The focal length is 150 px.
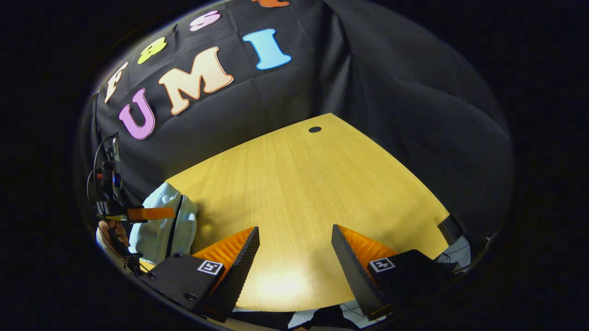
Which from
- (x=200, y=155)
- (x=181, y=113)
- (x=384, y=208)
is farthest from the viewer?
(x=200, y=155)

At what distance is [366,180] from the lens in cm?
33.6

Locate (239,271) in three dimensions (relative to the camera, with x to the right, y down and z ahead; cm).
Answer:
(-4.0, 8.5, 7.7)

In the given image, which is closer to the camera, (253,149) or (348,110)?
(253,149)

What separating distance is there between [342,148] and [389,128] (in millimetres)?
472

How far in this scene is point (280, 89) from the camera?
1.970 ft

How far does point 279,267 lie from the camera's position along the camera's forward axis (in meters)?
0.23

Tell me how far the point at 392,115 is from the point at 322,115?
1.271ft

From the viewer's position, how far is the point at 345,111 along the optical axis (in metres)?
0.75

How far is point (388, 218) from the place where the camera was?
0.797ft

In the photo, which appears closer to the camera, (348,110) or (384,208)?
(384,208)

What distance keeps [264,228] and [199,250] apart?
0.759ft

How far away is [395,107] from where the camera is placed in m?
0.55

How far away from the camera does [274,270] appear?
0.749ft

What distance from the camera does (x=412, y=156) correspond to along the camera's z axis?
605mm

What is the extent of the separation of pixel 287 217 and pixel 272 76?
2.162 feet

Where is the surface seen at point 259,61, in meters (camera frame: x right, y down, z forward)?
(-0.161, -0.561, 0.483)

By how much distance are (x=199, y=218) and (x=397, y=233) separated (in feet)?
1.81

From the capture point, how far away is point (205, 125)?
2.037 ft

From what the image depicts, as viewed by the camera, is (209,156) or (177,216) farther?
(209,156)

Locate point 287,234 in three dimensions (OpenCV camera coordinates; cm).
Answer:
(-1.4, 15.8, 29.1)

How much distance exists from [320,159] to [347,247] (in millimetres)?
367

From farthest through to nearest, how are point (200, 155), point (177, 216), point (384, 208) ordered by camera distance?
point (200, 155), point (177, 216), point (384, 208)
